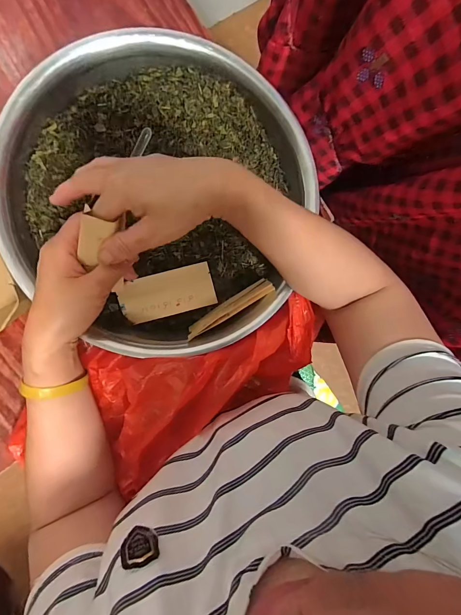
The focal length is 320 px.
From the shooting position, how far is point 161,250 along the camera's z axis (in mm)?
389

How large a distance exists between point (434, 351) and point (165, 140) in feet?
1.161

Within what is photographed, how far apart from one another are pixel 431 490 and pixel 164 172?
287 mm

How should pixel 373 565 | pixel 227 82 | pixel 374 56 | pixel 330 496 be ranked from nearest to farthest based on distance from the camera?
pixel 373 565
pixel 330 496
pixel 374 56
pixel 227 82

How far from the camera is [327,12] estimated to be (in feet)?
1.003

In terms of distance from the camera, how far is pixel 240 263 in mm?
389

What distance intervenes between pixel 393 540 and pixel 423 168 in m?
0.326

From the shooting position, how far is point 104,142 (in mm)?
379

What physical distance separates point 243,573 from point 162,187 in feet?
0.934

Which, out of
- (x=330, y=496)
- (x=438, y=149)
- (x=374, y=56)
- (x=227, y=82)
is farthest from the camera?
(x=227, y=82)

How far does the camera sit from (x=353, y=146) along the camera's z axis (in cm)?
37.8

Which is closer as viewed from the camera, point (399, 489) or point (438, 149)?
point (399, 489)

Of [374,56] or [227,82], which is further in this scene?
[227,82]

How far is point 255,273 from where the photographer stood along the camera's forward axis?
0.404 meters

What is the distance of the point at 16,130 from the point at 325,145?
1.132 feet

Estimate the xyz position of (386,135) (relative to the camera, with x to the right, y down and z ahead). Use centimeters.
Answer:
(16.0, -17.7, 32.9)

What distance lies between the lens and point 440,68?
0.819ft

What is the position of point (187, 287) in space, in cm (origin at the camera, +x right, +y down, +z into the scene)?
(-5.1, -2.4, 38.0)

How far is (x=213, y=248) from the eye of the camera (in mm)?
381

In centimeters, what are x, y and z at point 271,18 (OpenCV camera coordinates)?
(4.8, -33.5, 37.1)

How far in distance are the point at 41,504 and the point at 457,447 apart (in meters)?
0.367

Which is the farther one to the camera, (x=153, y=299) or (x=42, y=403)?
(x=153, y=299)

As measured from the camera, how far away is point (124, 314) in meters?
0.373
